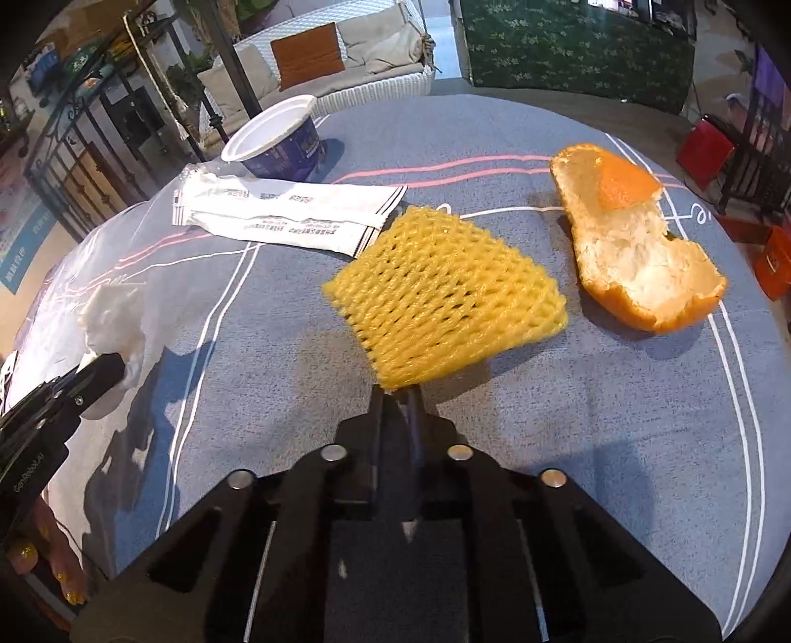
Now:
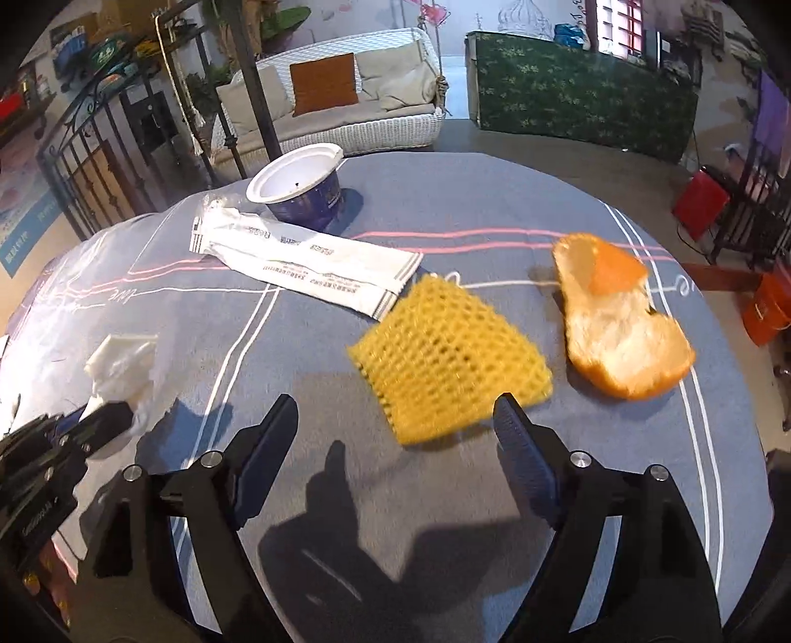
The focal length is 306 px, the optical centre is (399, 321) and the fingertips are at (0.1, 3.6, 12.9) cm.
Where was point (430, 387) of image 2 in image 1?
[420, 317]
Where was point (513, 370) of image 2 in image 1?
[518, 294]
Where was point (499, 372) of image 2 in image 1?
[502, 296]
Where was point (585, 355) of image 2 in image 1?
[601, 280]
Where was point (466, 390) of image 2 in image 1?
[464, 318]
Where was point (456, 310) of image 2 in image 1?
[446, 235]
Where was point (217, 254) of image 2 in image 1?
[200, 223]
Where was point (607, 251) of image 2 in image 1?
[612, 162]
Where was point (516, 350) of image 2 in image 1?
[520, 272]
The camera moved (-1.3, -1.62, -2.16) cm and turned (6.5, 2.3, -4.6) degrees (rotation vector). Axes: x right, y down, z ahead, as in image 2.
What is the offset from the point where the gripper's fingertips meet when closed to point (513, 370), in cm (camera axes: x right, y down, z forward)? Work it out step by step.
Match in image 1: (518, 294)
Lens distortion: too large to triangulate
Depth by eye ~ 14.2 cm
Right of the camera ~ 5.6 cm
Down from the camera ~ 2.4 cm
Offset = (right, down, depth) - fingertips = (5.6, 2.4, 14.2) - (0.1, 3.6, 12.9) = (5.5, -1.2, 1.3) cm
If I closed now, would that point be between the fingertips? no
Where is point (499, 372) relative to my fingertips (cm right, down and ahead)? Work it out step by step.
Match in image 1: (502, 296)
Lens distortion: small
With the camera's turn undone = (502, 296) rotated by (-6.5, -2.3, 4.6) degrees = (489, 339)
Parallax in y = 339 - 372 = -33 px
Pixels from centre = 339 - 321 = 18 px
Depth = (focal length * move down - pixels from centre * move ahead) / parallax = (306 * (-1.62) - 18 * (-2.16)) / (-33) = (-495.72 - (-38.88)) / (-33) = -456.84 / (-33) = 13.8 cm
Right of the camera ~ 4.8 cm
Down from the camera ~ 2.4 cm
Offset = (right, down, depth) - fingertips = (4.8, 2.4, 13.8) - (0.1, 3.6, 12.9) = (4.7, -1.2, 0.9) cm
If I closed now, would that point be between the fingertips? maybe
